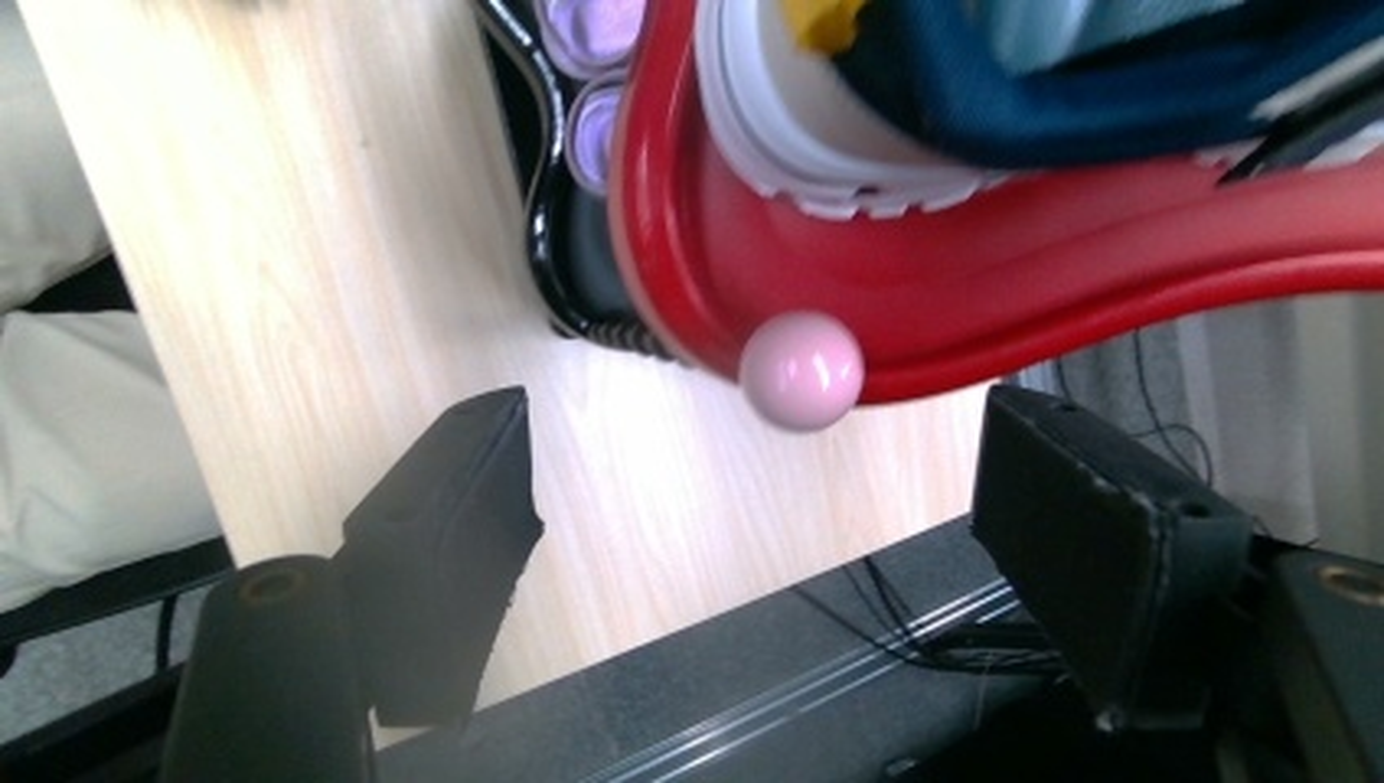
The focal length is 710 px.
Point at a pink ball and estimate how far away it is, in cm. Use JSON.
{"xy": [801, 373], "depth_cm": 17.0}
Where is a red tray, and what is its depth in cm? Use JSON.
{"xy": [1046, 272], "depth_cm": 19.1}
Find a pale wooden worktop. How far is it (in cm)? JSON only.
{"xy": [328, 246], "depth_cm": 44.5}
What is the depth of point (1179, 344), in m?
1.527
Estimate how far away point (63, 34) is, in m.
0.391
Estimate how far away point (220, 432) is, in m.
0.438
